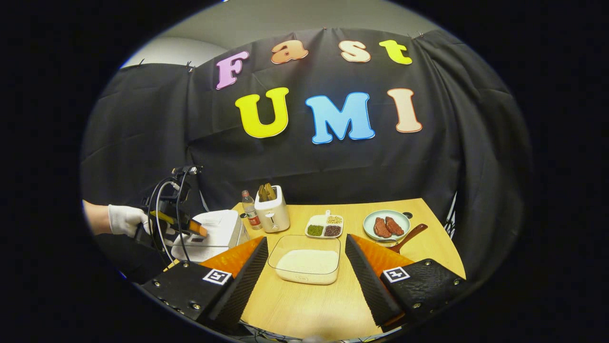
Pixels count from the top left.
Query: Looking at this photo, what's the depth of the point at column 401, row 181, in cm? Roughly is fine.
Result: About 76cm.
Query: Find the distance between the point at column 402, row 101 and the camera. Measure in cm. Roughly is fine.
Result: About 63cm.
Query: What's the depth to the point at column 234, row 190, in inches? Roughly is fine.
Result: About 37in.
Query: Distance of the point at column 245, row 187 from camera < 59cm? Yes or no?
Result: No.
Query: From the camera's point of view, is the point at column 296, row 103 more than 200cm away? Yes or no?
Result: No.
